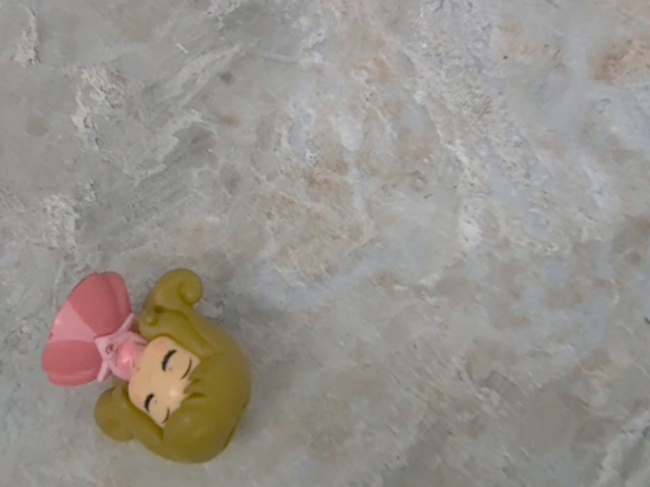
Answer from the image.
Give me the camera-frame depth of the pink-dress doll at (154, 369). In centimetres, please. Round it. 17 cm.
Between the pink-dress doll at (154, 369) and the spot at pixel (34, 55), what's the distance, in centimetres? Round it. 14 cm.
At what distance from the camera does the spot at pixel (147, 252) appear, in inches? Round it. 8 in.
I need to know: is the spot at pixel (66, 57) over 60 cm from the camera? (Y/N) N.
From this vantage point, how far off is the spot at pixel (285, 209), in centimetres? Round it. 22 cm.
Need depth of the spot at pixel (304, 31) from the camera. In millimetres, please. 251 mm.
